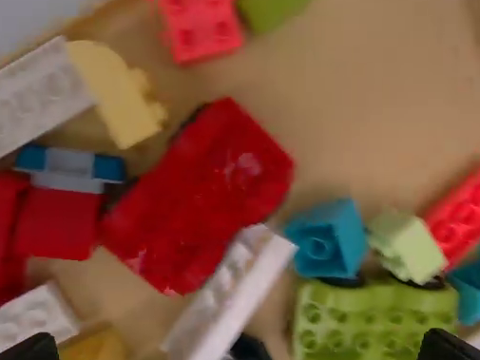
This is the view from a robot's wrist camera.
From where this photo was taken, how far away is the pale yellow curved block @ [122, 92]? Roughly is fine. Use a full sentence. Measured from the camera, the pale yellow curved block @ [122, 92] is 16 centimetres away.
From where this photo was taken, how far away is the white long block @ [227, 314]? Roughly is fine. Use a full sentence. Measured from the camera, the white long block @ [227, 314] is 19 centimetres away.
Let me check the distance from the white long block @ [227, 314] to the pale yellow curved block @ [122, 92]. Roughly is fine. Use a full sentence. Between the white long block @ [227, 314] and the pale yellow curved block @ [122, 92], the distance is 12 centimetres.
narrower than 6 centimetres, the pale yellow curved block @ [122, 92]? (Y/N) Y
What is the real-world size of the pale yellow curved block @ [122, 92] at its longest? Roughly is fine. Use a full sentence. End to end, the pale yellow curved block @ [122, 92] spans about 5 centimetres.
